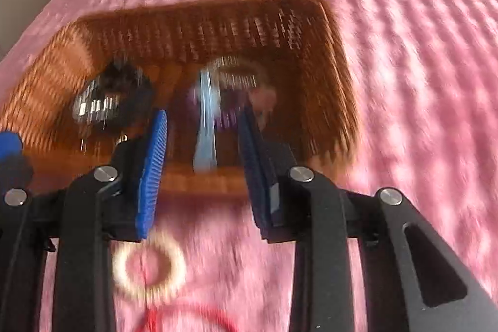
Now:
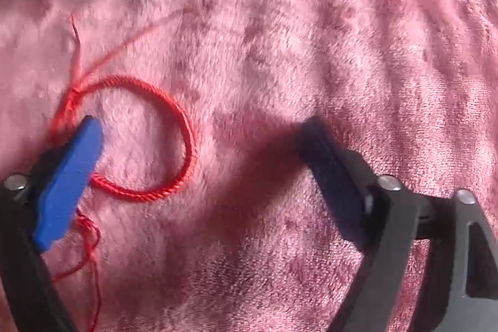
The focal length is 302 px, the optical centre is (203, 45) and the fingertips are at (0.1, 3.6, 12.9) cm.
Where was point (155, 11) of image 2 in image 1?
[198, 264]
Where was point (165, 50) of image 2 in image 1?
[207, 296]
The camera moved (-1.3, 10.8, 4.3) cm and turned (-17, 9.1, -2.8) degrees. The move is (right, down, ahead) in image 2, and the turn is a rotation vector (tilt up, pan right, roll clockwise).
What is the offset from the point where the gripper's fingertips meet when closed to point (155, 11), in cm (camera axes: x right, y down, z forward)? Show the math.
In image 1: (198, 264)
Lens distortion: too large to triangulate
Estimated depth ≈ 15.1 cm
Right of the camera = (x - centre x) * depth / focal length = (155 - 203) * 15.1 / 302 = -2.4 cm
Down from the camera = (y - centre y) * depth / focal length = (11 - 45) * 15.1 / 302 = -1.7 cm
Offset = (right, down, depth) - fingertips = (-2.4, -1.7, 15.1) - (0.1, 3.6, 12.9) = (-2.5, -5.3, 2.2) cm
If I closed now, would that point be between the fingertips? no
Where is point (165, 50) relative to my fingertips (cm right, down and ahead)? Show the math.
In image 1: (207, 296)
Lens distortion: too large to triangulate
Estimated depth ≈ 13.8 cm
Right of the camera = (x - centre x) * depth / focal length = (165 - 203) * 13.8 / 302 = -1.7 cm
Down from the camera = (y - centre y) * depth / focal length = (50 - 45) * 13.8 / 302 = 0.2 cm
Offset = (right, down, depth) - fingertips = (-1.7, 0.2, 13.8) - (0.1, 3.6, 12.9) = (-1.8, -3.4, 0.9) cm
If I closed now, would that point be between the fingertips? no
